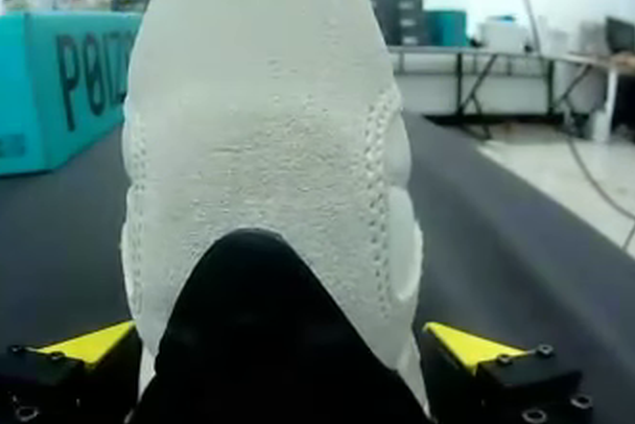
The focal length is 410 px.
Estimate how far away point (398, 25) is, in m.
2.623
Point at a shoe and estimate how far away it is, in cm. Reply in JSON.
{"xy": [263, 106], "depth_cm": 8.0}
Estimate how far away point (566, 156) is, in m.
2.526
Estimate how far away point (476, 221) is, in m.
0.213
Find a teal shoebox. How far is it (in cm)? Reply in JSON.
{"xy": [10, 93], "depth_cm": 31.4}
